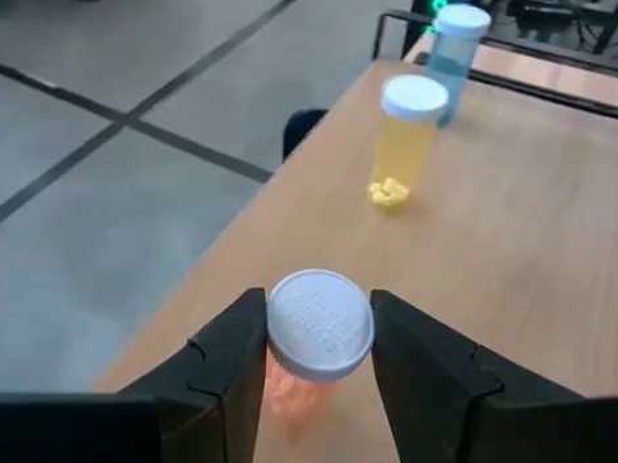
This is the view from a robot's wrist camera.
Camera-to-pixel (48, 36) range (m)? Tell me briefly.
It's 2.26 meters away.
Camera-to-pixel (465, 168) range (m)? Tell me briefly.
It's 0.24 meters away.
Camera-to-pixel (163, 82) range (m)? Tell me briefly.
It's 2.00 meters away.
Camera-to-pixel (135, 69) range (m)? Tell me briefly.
It's 2.07 meters away.
